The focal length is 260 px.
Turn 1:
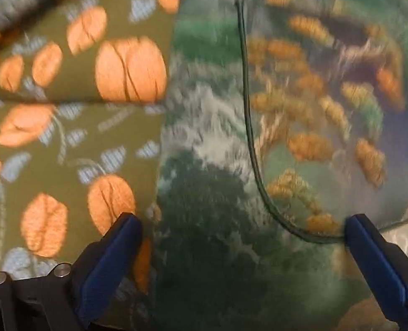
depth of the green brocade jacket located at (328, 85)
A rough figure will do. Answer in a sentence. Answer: That's 120mm.
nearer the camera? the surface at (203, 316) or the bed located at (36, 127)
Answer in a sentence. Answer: I'd say the surface at (203, 316).
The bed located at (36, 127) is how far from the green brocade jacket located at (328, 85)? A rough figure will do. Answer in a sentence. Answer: They're about 177mm apart.
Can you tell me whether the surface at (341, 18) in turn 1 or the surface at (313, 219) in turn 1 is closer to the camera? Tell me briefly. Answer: Should be the surface at (313, 219) in turn 1.
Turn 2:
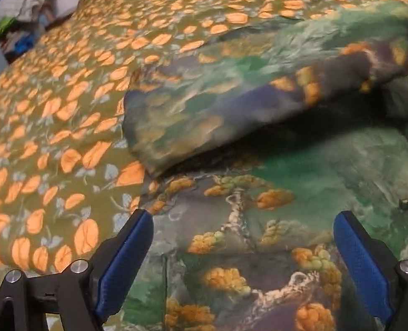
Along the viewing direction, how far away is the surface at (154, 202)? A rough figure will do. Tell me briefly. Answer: Roughly 231mm.
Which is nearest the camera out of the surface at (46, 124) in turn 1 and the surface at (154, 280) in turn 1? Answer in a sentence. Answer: It looks like the surface at (154, 280) in turn 1 is nearer.
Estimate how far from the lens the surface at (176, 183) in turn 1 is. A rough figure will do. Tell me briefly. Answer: About 101mm from the camera.
